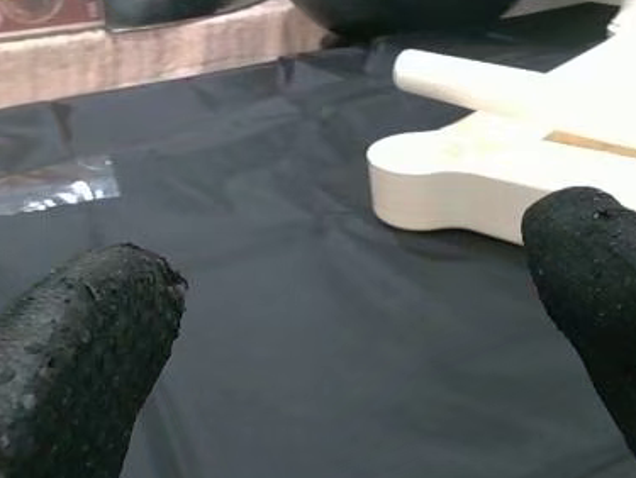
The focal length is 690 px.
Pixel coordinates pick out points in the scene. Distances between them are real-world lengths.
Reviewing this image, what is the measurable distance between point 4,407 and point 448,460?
0.597 ft

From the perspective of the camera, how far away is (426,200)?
1.155ft

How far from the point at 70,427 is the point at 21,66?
97.9cm

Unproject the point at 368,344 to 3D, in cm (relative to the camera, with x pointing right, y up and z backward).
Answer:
(2.1, -4.1, -27.8)

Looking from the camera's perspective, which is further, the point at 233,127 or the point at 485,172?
the point at 233,127

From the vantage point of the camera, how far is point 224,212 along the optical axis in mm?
392

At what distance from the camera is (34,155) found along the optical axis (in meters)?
0.50

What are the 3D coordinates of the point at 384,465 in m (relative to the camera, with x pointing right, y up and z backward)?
(0.021, -0.070, -0.223)

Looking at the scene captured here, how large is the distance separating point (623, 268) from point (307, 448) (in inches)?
6.67

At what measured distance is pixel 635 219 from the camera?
88mm

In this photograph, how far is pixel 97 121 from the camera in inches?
22.48

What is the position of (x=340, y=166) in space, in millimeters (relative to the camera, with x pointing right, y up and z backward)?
(15, 45, -439)

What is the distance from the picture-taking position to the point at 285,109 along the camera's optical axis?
0.55 metres

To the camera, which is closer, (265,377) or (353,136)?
(265,377)

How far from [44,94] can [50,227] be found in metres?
0.65

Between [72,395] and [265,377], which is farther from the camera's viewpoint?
[265,377]

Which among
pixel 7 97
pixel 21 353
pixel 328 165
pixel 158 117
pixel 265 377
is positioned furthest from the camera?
pixel 7 97

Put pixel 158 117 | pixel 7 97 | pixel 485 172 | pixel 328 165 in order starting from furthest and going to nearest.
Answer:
pixel 7 97
pixel 158 117
pixel 328 165
pixel 485 172

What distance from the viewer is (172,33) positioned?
99.5 centimetres

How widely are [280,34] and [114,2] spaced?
9.57 inches

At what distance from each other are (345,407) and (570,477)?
0.247ft

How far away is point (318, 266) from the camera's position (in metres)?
0.33

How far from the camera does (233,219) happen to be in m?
0.39
